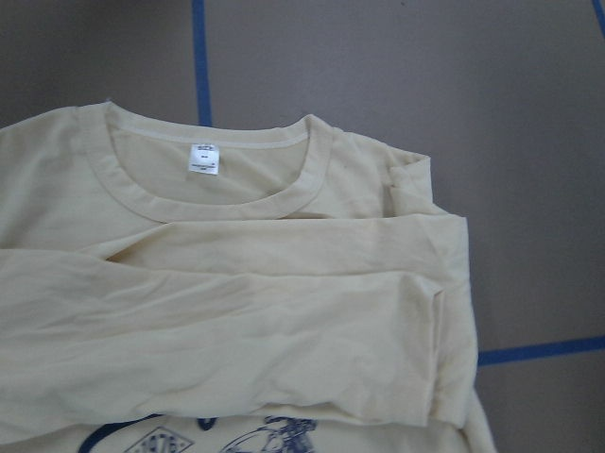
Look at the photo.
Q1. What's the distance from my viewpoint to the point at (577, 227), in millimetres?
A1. Approximately 365 millimetres.

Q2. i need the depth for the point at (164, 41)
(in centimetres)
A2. Its depth is about 35.5 centimetres.

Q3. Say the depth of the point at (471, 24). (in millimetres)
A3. The depth is 414 millimetres.

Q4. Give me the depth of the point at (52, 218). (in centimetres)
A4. Roughly 29.9 centimetres.

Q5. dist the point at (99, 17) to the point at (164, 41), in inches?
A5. Close to 2.2 inches.

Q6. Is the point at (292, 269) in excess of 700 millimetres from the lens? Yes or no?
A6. no

